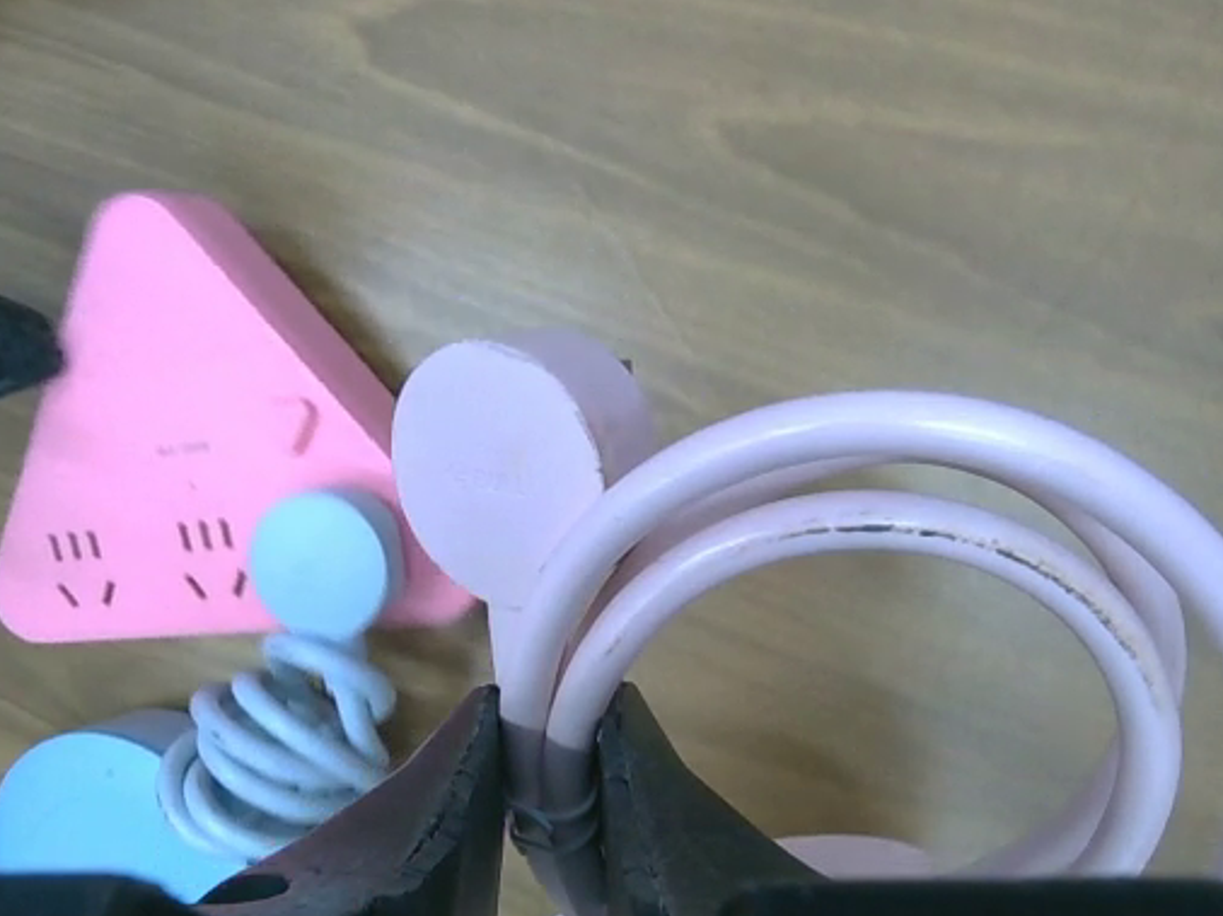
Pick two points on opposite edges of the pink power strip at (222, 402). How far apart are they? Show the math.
Actual size ≈ 11.2 cm
Endpoints: (213, 204), (233, 632)
Apparent size = √((233 - 213)² + (632 - 204)²) = 428 px
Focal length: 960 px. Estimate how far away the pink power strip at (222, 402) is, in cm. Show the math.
Distance from the camera = focal length × actual size / apparent size = 960 × 11.2 / 428 = 25.1 cm
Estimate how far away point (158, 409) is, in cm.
24.8
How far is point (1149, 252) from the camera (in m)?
0.233
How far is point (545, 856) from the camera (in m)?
0.133
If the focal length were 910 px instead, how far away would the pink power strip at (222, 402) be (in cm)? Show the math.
Distance from the camera = focal length × actual size / apparent size = 910 × 11.2 / 428 = 23.8 cm
